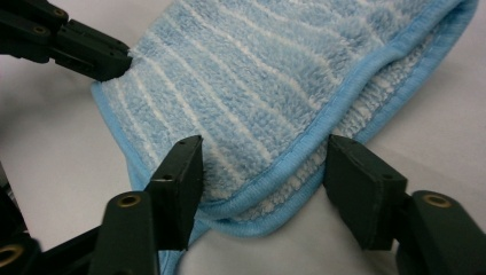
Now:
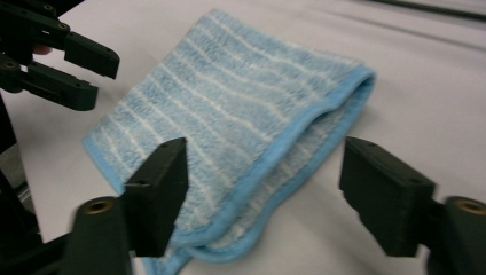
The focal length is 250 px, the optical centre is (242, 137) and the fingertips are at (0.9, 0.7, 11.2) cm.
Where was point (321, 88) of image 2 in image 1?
[386, 27]
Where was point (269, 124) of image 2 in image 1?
[319, 87]
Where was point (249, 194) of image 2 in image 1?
[289, 172]
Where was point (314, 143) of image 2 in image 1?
[375, 99]
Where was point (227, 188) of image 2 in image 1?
[265, 161]
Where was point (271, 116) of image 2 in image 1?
[321, 75]
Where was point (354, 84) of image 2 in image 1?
[436, 16]
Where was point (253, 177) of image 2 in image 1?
[297, 152]
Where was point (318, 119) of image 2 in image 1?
[381, 70]
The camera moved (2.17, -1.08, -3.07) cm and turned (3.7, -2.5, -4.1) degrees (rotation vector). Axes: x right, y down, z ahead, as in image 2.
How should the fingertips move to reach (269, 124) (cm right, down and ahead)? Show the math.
Same point in image 1: (319, 87)
Lens distortion: small
Without the rotation = (319, 87) rotated by (-3.7, 2.5, 4.1) degrees = (333, 109)
Disparity in x = 333 - 269 = 64 px
Pixels from centre = 333 - 242 = 91 px
Depth = (focal length × move right - pixels from centre × move ahead) / disparity = (250 × 2.17 - 91 × (-3.07)) / 64 = (542.5 - (-279.37)) / 64 = 821.87 / 64 = 12.8 cm
Right of the camera = (x - centre x) × depth / focal length = (269 - 242) × 12.8 / 250 = 1.4 cm
Down from the camera = (y - centre y) × depth / focal length = (124 - 137) × 12.8 / 250 = -0.7 cm
Offset = (right, down, depth) - fingertips = (1.4, -0.7, 12.8) - (0.9, 0.7, 11.2) = (0.5, -1.4, 1.6) cm
Between the fingers? no
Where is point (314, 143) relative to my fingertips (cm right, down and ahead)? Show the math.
Same point in image 1: (375, 99)
Lens distortion: small
Without the rotation = (375, 99) rotated by (-3.7, 2.5, 4.1) degrees = (390, 125)
Disparity in x = 390 - 314 = 76 px
Pixels from centre = 390 - 242 = 148 px
Depth = (focal length × move right - pixels from centre × move ahead) / disparity = (250 × 2.17 - 148 × (-3.07)) / 76 = (542.5 - (-454.36)) / 76 = 996.86 / 76 = 13.1 cm
Right of the camera = (x - centre x) × depth / focal length = (314 - 242) × 13.1 / 250 = 3.8 cm
Down from the camera = (y - centre y) × depth / focal length = (143 - 137) × 13.1 / 250 = 0.3 cm
Offset = (right, down, depth) - fingertips = (3.8, 0.3, 13.1) - (0.9, 0.7, 11.2) = (2.9, -0.4, 1.9) cm
Between the fingers? no
